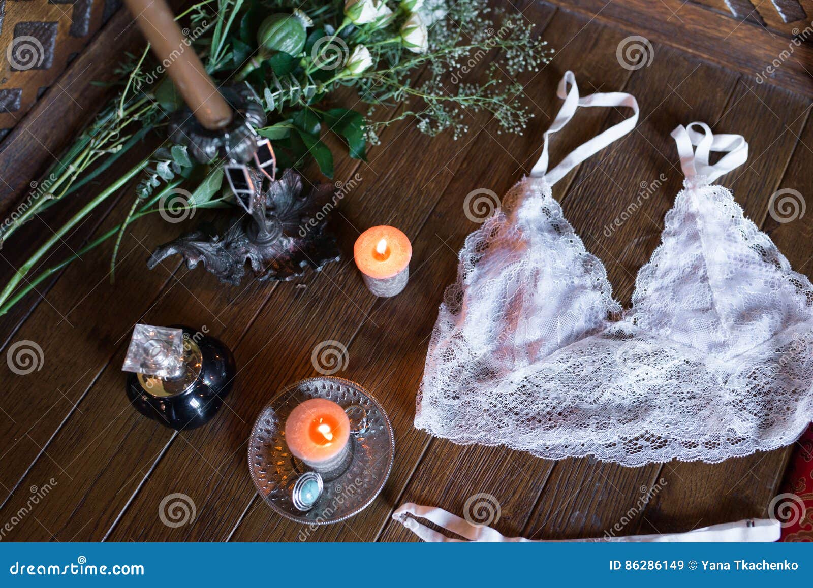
Exceeds 2 in in width: the silver candle holder plate @ (290,468)? Yes or no?
=> yes
Exceeds 2 in in width: the black perfume bottle @ (177,374)? Yes or no?
=> yes
please estimate depth for the silver candle holder plate @ (290,468)
Use inches.
=> 27.6 in, roughly.
